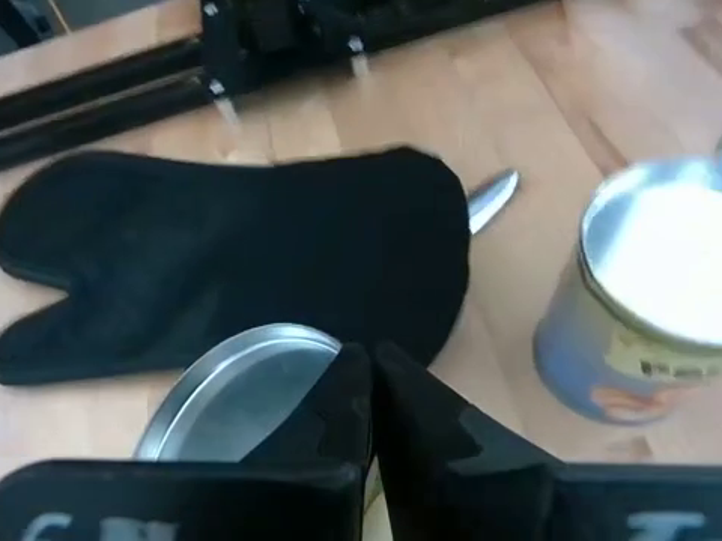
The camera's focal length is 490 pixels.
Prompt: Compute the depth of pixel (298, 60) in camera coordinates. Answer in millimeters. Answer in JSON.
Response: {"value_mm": 358}

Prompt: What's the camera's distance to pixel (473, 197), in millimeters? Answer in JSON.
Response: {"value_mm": 292}

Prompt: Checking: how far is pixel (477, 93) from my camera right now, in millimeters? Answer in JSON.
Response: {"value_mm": 341}

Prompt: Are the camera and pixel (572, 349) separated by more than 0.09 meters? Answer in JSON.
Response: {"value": true}

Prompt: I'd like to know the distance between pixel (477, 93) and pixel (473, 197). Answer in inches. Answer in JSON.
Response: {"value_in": 3.6}

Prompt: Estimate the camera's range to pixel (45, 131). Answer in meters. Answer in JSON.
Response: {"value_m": 0.374}

